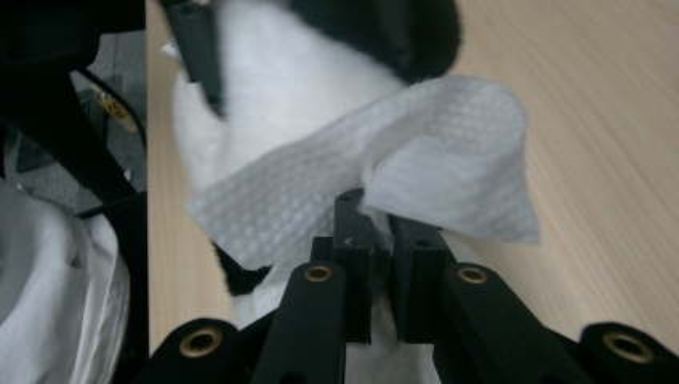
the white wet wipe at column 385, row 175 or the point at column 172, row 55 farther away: the point at column 172, row 55
